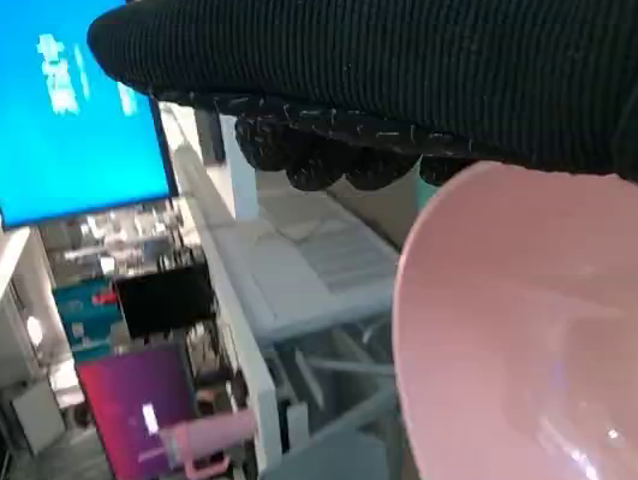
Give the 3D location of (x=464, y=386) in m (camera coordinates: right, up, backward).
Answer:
(0.055, -0.056, -0.185)

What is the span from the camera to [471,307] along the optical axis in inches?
6.96

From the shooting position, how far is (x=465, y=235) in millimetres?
159

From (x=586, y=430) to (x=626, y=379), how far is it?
0.03 meters

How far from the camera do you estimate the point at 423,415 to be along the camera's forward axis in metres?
0.19

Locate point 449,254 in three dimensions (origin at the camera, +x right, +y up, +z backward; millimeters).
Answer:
(45, -5, -166)

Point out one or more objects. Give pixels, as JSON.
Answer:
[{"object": "glove", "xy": [413, 55]}]

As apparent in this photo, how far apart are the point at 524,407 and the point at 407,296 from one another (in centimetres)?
6.3

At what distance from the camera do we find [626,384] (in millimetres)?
164

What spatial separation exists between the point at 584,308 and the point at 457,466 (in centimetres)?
7.5

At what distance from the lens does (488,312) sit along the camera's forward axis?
0.580 feet

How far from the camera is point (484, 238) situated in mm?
160

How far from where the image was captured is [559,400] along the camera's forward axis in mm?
180

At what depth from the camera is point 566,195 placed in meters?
0.14
